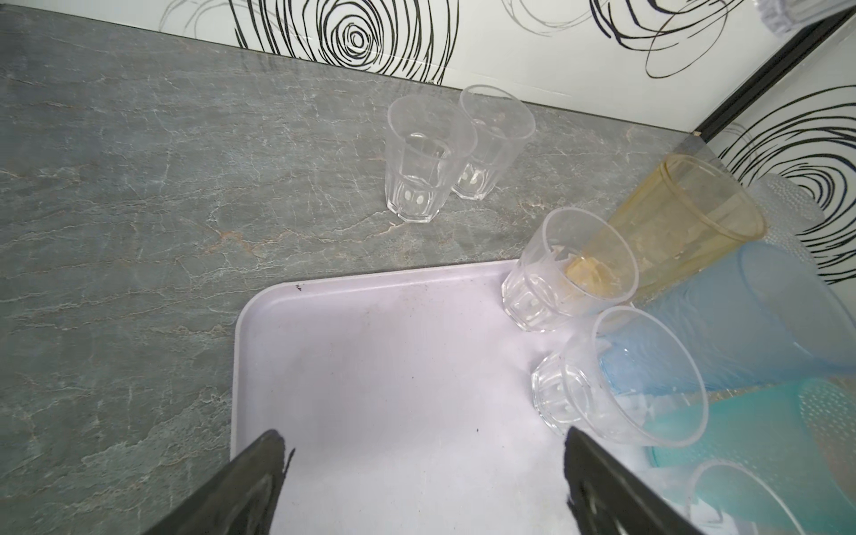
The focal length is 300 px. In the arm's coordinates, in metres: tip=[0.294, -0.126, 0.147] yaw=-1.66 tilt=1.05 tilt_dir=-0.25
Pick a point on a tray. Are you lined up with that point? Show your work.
Tray: at (384, 366)
Going straight down, the gripper lands at: (370, 461)
Offset right in the image ≈ 0.007 m
Offset up in the image ≈ 0.062 m
Image right, in the arm's axes = (cos(yaw), sin(yaw)) = (cos(-1.66), sin(-1.66)) = (-0.089, -0.996)
Image up, in the arm's axes = (-sin(yaw), cos(yaw)) = (0.996, -0.089)
Move = offset right × image right + offset up × image up = 0.007 × (-0.089, -0.996) + 0.062 × (0.996, -0.089) = (0.061, -0.012) m
New position = tip + move = (0.294, -0.126) + (0.061, -0.012) = (0.355, -0.138) m
Distance to move = √(0.061² + (-0.012)²) = 0.062 m
Lined up (within 0.02 m)? 0.062 ≥ 0.02, so no
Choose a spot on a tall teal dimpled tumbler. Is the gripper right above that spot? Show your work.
Tall teal dimpled tumbler: at (780, 430)
Going straight down, the gripper lands at: (370, 461)
Offset right in the image ≈ 0.229 m
Offset up in the image ≈ 0.010 m
Image right, in the arm's axes = (cos(yaw), sin(yaw)) = (cos(-1.66), sin(-1.66)) = (-0.089, -0.996)
Image up, in the arm's axes = (-sin(yaw), cos(yaw)) = (0.996, -0.089)
Move = offset right × image right + offset up × image up = 0.229 × (-0.089, -0.996) + 0.010 × (0.996, -0.089) = (-0.010, -0.229) m
New position = tip + move = (0.294, -0.126) + (-0.010, -0.229) = (0.284, -0.355) m
Distance to move = √((-0.010)² + (-0.229)²) = 0.229 m
Lined up (within 0.02 m)? 0.229 ≥ 0.02, so no
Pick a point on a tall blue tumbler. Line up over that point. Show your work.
Tall blue tumbler: at (759, 320)
Going straight down, the gripper lands at: (370, 461)
Offset right in the image ≈ 0.203 m
Offset up in the image ≈ 0.061 m
Image right, in the arm's axes = (cos(yaw), sin(yaw)) = (cos(-1.66), sin(-1.66)) = (-0.089, -0.996)
Image up, in the arm's axes = (-sin(yaw), cos(yaw)) = (0.996, -0.089)
Move = offset right × image right + offset up × image up = 0.203 × (-0.089, -0.996) + 0.061 × (0.996, -0.089) = (0.043, -0.208) m
New position = tip + move = (0.294, -0.126) + (0.043, -0.208) = (0.337, -0.334) m
Distance to move = √(0.043² + (-0.208)²) = 0.212 m
Lined up to begin with (within 0.02 m)? 0.212 ≥ 0.02, so no
